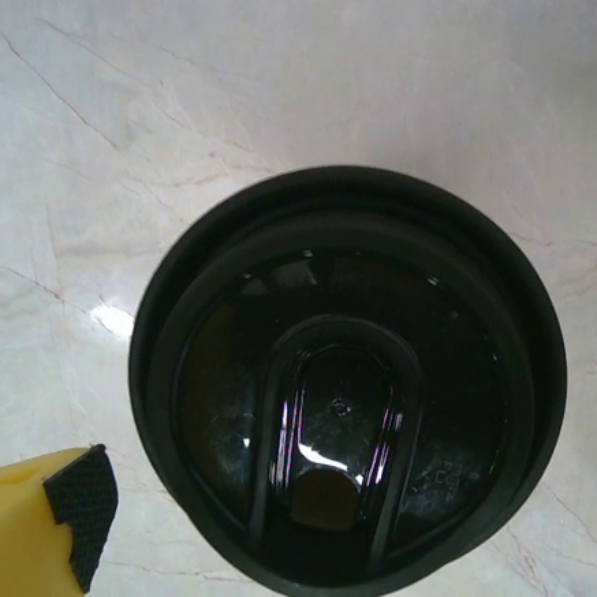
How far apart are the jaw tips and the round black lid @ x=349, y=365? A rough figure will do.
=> about 2 centimeters
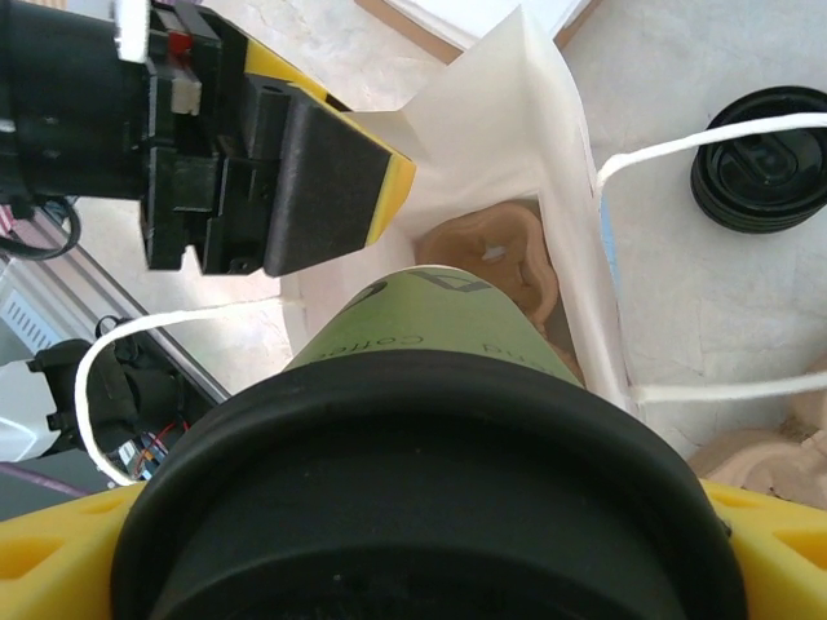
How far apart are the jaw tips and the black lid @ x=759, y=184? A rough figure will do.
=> about 37 centimeters
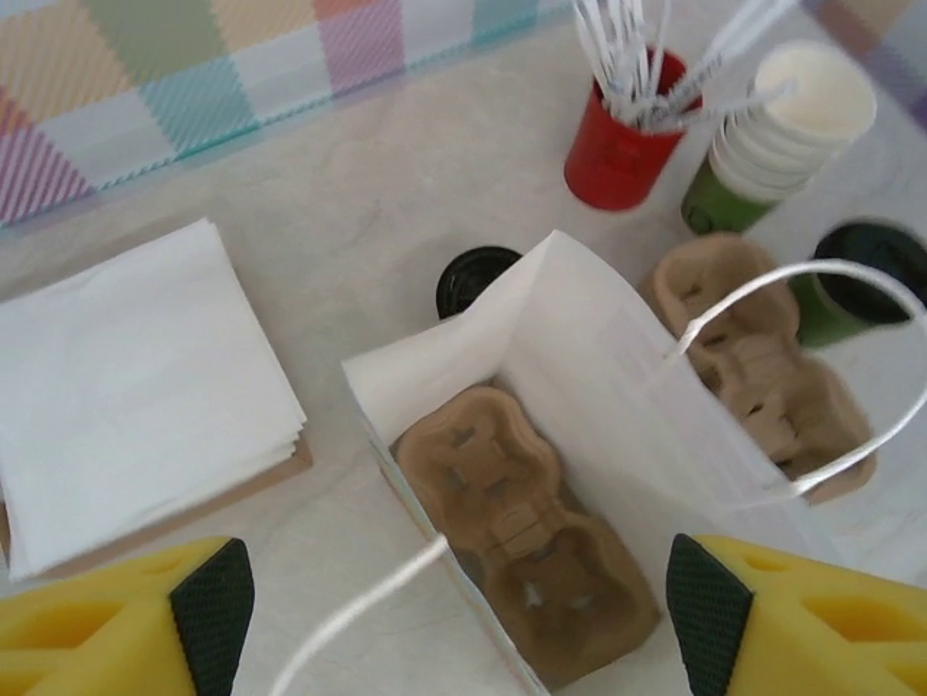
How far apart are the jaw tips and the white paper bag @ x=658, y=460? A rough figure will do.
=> about 22 centimeters
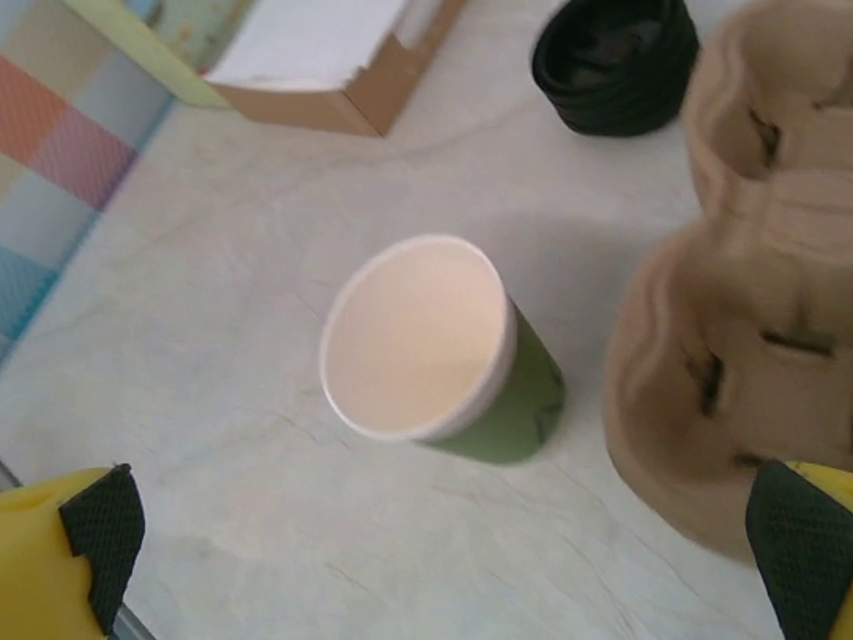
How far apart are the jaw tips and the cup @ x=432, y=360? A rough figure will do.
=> about 19 centimeters
